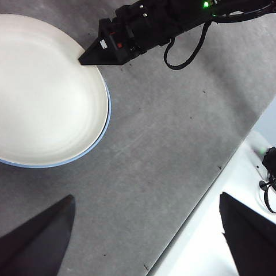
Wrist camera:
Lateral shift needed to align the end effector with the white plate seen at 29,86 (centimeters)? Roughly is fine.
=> left by 15 cm
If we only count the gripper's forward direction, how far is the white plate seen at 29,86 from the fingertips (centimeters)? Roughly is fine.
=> approx. 23 cm
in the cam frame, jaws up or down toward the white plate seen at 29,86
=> up
